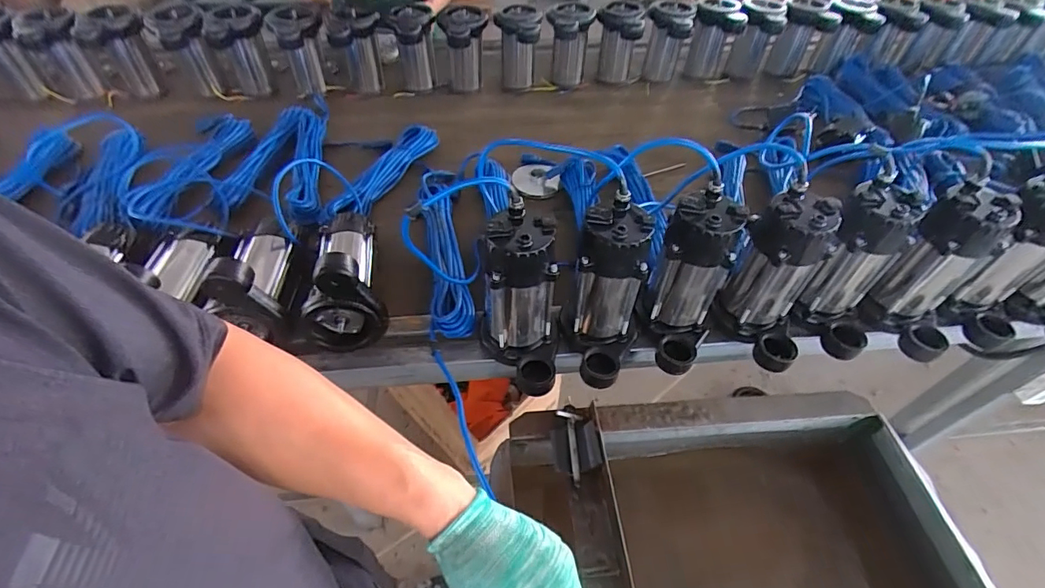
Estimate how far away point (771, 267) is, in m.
0.642
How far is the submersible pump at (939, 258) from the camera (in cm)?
71.0
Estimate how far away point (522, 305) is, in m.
0.601
